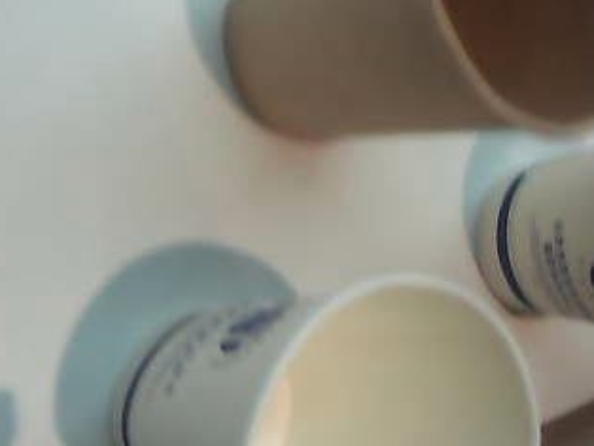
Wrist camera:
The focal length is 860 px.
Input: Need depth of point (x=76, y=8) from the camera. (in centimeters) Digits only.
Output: 22.0
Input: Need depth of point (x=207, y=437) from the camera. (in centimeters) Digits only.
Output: 16.0
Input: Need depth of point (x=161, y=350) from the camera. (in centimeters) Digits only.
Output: 20.6
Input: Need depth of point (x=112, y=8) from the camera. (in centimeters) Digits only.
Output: 22.5
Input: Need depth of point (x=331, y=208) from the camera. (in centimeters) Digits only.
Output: 26.0
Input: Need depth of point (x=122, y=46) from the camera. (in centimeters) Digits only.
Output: 22.6
